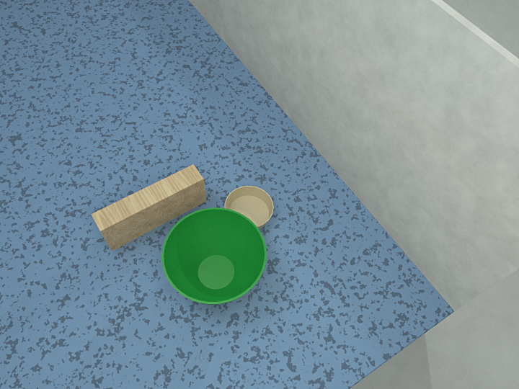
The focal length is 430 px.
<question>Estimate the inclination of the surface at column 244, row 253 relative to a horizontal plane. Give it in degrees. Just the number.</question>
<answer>55</answer>
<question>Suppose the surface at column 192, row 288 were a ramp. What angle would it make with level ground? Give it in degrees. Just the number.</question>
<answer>55</answer>
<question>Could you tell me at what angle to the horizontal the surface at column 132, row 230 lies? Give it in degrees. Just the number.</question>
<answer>90</answer>
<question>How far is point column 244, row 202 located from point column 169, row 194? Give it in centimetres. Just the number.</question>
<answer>18</answer>
